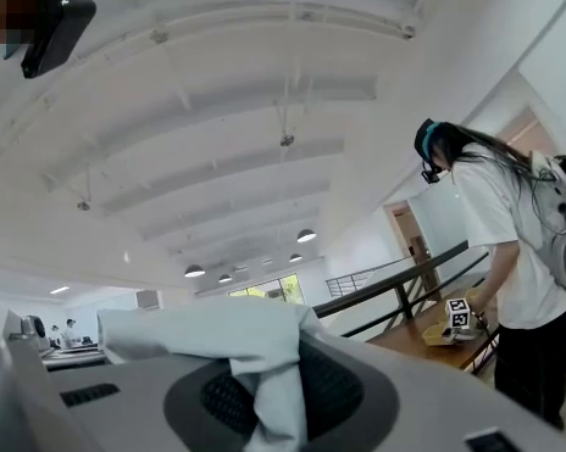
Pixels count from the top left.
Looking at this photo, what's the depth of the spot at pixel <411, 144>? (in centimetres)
236 cm
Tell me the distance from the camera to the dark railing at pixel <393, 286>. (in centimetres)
113 cm
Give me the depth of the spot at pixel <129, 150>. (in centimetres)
226 cm
